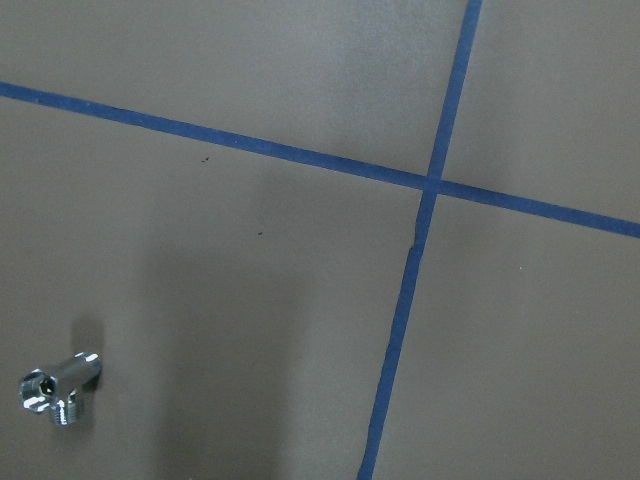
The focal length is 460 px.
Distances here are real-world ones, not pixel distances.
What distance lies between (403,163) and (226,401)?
209 mm

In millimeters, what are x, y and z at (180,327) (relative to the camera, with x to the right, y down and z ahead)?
(-99, 63, 327)

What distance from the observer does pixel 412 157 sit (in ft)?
1.058

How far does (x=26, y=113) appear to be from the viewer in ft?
1.078

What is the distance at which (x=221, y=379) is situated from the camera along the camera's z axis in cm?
32.6

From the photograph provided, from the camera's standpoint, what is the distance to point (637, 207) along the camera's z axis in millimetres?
319

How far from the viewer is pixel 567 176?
0.320 metres

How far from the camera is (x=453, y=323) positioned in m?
0.322

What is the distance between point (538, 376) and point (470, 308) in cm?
6.7

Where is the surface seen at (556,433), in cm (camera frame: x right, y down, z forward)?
(16.5, 13.6, 32.1)

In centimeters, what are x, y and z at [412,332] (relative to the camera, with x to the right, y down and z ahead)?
(6.5, 6.6, 32.3)

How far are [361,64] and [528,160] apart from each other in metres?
0.134

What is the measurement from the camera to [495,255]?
322mm

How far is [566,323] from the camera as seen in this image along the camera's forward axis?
1.052 ft

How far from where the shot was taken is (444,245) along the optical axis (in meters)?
0.322

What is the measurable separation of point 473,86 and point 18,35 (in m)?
0.326

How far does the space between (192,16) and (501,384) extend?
1.109 feet

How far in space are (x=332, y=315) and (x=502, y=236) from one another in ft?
0.429
